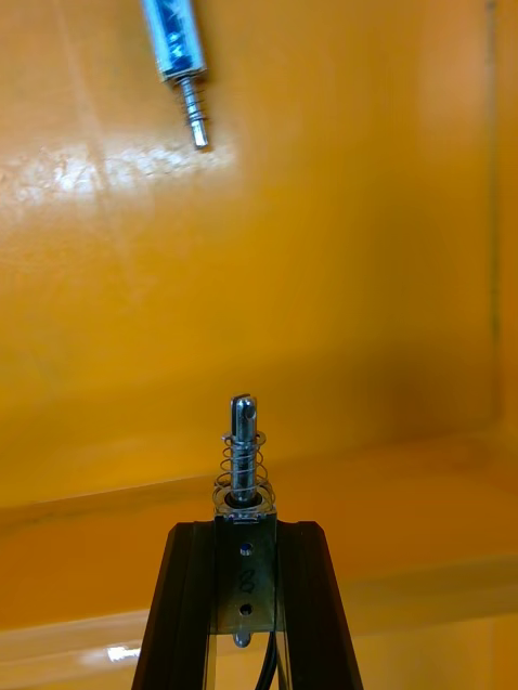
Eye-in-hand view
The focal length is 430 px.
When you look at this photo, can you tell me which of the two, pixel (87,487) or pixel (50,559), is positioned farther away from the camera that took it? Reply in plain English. That's pixel (87,487).
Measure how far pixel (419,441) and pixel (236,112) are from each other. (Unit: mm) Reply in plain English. It comes to 166mm.
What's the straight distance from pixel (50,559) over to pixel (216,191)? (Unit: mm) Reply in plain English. That's roughly 171mm.
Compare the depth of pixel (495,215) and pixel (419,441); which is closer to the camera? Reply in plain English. Pixel (495,215) is nearer.
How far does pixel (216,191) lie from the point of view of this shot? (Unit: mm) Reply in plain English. Close to 166mm.
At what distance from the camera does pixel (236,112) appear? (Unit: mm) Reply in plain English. That's 157mm.
